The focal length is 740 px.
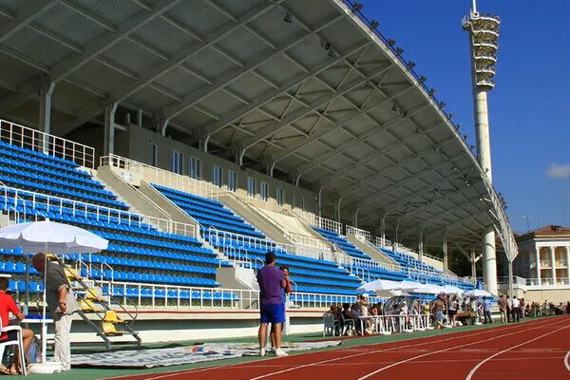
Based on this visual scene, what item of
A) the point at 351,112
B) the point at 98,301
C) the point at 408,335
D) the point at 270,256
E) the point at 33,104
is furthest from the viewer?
the point at 351,112

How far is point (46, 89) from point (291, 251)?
49.4 feet

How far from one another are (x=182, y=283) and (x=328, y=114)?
18.3 m

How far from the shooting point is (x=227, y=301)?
25.2 metres

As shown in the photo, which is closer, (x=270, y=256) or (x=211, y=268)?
(x=270, y=256)

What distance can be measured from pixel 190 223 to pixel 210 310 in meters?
8.01

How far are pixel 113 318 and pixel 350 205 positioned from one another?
139 feet

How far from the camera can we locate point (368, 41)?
106 feet

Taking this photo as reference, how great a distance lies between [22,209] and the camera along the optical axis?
2076 cm

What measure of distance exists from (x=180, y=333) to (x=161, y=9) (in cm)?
1146

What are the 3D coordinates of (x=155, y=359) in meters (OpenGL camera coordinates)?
(-2.27, -2.98, -13.02)

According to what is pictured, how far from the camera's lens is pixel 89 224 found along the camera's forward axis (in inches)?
899

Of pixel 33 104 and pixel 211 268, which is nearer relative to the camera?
pixel 211 268

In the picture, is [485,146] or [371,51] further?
[485,146]

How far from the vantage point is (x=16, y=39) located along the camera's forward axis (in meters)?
26.4

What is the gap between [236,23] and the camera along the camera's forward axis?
28133mm

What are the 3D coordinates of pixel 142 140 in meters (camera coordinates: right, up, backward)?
(-6.62, 2.31, -34.51)

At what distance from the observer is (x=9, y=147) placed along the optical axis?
1022 inches

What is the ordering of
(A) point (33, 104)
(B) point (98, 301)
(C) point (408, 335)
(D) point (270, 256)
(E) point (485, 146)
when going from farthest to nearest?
(E) point (485, 146)
(A) point (33, 104)
(C) point (408, 335)
(B) point (98, 301)
(D) point (270, 256)

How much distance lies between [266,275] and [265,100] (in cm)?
2351

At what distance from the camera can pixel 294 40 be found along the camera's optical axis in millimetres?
30762

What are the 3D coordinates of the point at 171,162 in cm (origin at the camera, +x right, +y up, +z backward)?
(-559, 133, -3663)

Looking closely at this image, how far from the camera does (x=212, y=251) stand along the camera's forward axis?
2870cm
